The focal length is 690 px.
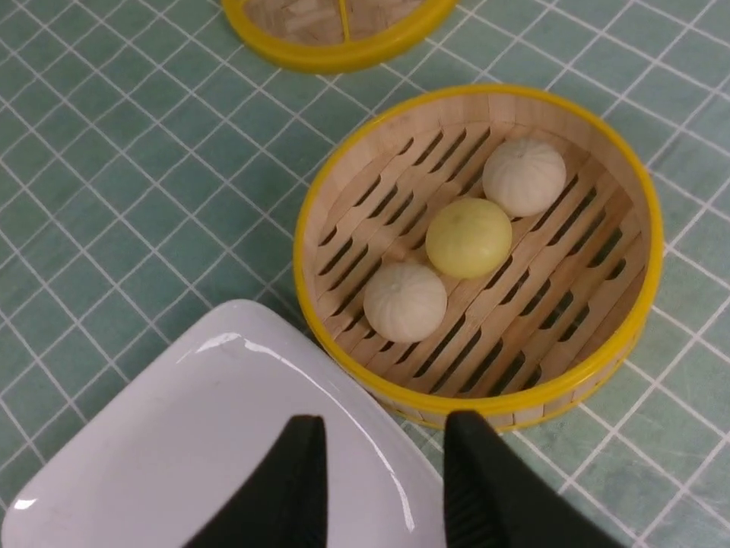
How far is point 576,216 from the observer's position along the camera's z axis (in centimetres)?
46.0

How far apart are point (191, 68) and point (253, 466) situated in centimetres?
36.3

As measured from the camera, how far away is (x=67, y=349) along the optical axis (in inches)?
20.65

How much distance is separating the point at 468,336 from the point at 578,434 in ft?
0.291

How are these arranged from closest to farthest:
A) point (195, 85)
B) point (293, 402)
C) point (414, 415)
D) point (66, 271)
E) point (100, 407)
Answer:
point (414, 415) < point (293, 402) < point (100, 407) < point (66, 271) < point (195, 85)

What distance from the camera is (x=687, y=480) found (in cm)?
40.1

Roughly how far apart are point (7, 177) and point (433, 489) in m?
0.464

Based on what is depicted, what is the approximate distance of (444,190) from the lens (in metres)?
0.484

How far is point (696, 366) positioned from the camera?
42.6 cm

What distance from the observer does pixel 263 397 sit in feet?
1.532

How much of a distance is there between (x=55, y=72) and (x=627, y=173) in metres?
0.524

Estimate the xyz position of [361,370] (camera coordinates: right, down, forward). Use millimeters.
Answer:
(-2, 56, 402)

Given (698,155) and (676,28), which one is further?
(676,28)

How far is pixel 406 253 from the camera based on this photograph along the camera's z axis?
1.540 ft

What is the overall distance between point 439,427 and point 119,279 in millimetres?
281

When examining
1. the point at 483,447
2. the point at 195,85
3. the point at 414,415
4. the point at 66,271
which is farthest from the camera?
the point at 195,85

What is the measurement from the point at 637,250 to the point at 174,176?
0.363 meters

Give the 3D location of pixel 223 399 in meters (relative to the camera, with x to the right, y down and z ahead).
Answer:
(-0.097, 0.087, 0.474)

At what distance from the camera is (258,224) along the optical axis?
53.6 cm

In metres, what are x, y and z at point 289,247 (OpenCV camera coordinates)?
(-0.057, -0.020, 0.522)

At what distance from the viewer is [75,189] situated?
1.937 ft

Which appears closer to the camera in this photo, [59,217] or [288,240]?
[288,240]

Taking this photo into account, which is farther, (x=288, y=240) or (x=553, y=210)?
(x=288, y=240)
